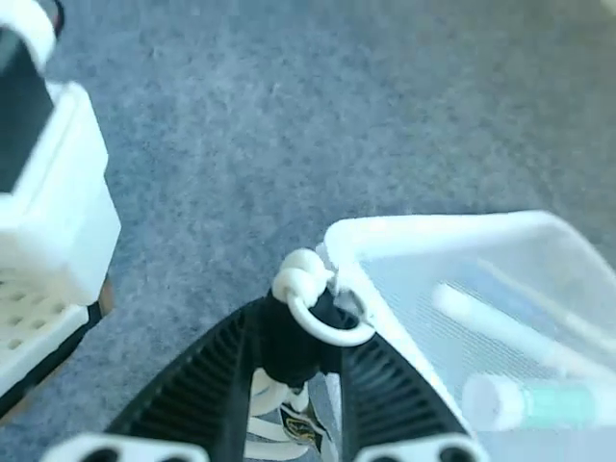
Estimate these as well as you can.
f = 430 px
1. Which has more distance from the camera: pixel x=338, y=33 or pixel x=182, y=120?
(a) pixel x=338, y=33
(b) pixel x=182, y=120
a
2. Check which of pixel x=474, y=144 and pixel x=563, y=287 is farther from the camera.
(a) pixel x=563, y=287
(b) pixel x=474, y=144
b
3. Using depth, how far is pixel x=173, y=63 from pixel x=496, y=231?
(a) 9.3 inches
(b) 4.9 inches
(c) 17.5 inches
a
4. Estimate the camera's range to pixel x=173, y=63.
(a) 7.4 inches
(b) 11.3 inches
b
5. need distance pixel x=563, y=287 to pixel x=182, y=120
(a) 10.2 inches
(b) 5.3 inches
a
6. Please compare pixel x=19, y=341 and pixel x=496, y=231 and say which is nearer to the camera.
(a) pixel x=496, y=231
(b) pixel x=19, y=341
b
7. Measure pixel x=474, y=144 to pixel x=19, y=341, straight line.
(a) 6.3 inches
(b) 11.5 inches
b
